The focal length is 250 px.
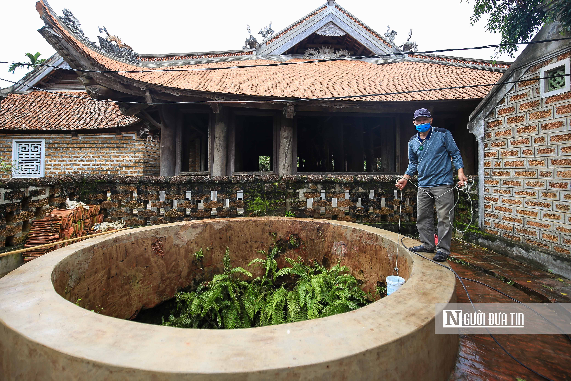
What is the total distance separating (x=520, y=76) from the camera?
363 cm

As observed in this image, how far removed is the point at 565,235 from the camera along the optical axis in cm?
304

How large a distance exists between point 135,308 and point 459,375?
2900mm

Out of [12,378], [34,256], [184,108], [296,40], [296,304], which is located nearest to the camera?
[12,378]

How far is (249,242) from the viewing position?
11.4 ft

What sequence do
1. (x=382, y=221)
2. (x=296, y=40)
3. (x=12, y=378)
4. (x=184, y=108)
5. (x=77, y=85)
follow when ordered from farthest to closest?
(x=77, y=85) → (x=296, y=40) → (x=184, y=108) → (x=382, y=221) → (x=12, y=378)

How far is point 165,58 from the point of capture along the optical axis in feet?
32.2

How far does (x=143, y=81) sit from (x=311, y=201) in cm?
467

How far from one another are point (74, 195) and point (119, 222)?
851mm

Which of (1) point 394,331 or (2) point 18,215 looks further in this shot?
(2) point 18,215

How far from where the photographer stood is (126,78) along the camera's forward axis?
5.60m

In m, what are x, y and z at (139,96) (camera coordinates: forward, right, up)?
(6.30, -3.62, 2.34)

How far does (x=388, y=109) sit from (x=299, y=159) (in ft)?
33.4

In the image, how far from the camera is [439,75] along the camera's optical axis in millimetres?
8312

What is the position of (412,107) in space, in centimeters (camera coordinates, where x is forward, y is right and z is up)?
(681, 342, 224)

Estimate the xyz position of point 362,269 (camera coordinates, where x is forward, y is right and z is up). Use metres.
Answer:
(2.89, 0.88, -0.90)

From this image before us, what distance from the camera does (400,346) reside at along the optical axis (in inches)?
40.1

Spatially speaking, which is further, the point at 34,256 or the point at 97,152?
the point at 97,152

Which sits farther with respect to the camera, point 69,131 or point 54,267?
point 69,131

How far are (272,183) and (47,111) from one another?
12.7 metres

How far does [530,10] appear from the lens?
4801 millimetres

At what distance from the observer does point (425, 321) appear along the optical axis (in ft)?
3.73

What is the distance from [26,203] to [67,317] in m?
3.49
